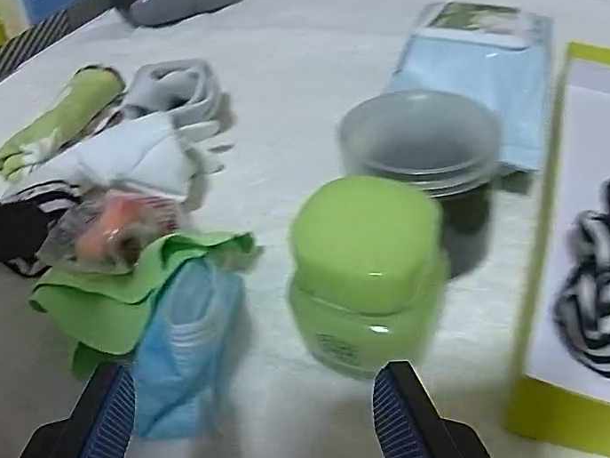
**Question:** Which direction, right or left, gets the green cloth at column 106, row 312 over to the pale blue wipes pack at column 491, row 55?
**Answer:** right

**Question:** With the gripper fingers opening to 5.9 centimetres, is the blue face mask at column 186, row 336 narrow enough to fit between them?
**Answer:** yes

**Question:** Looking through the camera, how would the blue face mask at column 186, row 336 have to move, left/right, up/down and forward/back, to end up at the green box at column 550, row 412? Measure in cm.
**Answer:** right by 11.6 centimetres, then down by 2.3 centimetres, then back by 2.6 centimetres

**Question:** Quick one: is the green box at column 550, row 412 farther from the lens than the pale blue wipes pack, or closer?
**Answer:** closer

